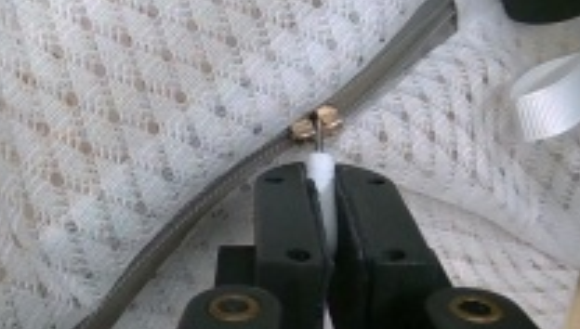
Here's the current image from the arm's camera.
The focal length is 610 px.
What's the camera's distance to the spot at pixel (20, 282)? -> 11.1 centimeters.
Estimate how far from the lens the brass slider located at (324, 121) is. -> 13.5 centimeters.
What's the depth of the spot at pixel (481, 59) in this frame? -> 14.3 centimeters.
